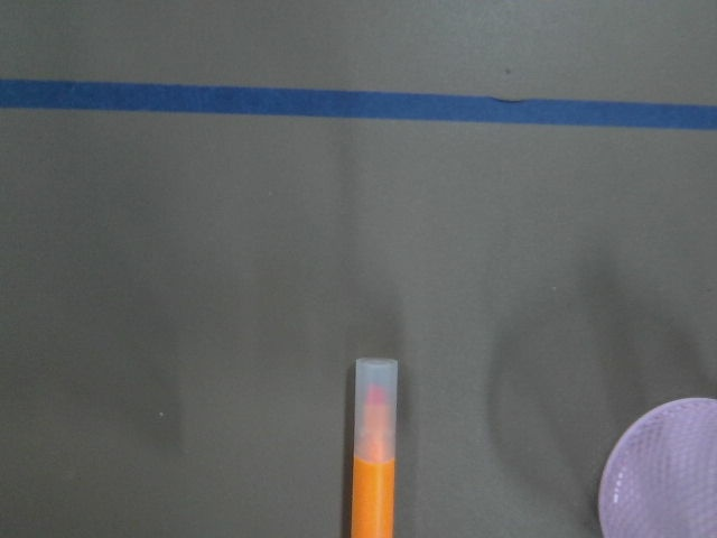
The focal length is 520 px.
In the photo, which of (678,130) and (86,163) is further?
(678,130)

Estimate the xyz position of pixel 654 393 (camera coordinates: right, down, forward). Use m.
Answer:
(0.122, 0.050, 0.213)

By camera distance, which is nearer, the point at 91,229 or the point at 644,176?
the point at 91,229

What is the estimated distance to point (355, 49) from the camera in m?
0.197

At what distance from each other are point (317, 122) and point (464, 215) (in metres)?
0.067

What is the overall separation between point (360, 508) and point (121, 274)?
12.3cm

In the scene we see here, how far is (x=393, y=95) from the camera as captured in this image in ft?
0.653

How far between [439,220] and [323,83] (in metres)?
0.068

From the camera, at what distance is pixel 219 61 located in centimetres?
19.2

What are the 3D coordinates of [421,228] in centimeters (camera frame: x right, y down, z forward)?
(2.5, -1.7, 20.2)

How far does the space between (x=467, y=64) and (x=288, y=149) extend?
0.253 ft

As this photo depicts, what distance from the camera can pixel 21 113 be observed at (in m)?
0.186

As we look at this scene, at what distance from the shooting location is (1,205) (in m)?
0.186

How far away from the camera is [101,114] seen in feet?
0.618

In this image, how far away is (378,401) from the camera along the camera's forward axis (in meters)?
0.191

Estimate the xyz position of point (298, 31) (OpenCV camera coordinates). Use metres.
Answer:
(-0.022, -0.090, 0.195)

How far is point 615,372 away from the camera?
21.1cm

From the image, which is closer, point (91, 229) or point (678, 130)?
point (91, 229)

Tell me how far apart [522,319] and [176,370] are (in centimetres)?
13.5

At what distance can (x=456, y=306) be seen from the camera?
0.204m

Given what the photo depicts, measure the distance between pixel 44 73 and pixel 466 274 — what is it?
172 millimetres
